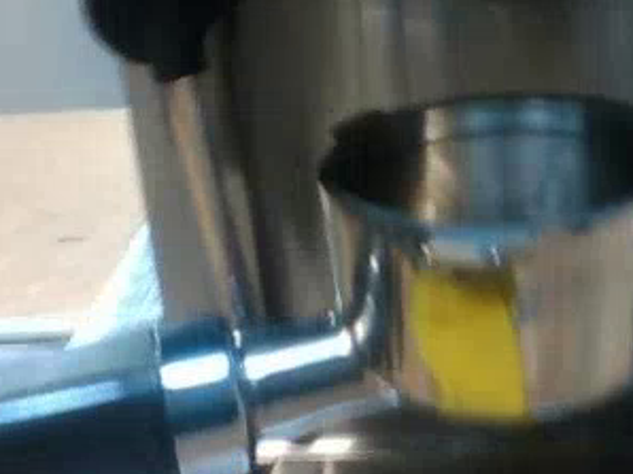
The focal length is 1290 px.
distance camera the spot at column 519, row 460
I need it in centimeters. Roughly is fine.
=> 31 cm
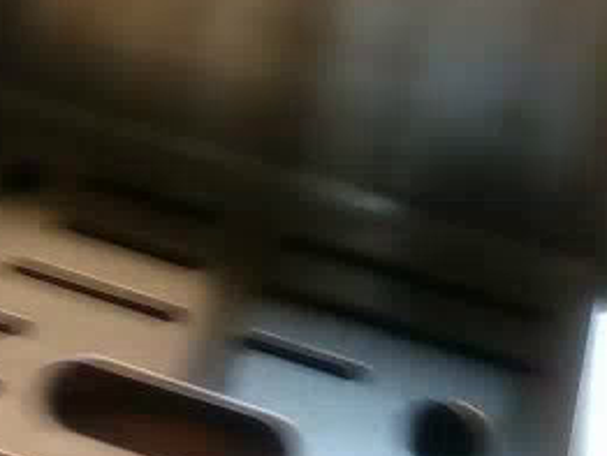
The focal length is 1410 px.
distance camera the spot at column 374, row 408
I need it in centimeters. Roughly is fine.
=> 31 cm
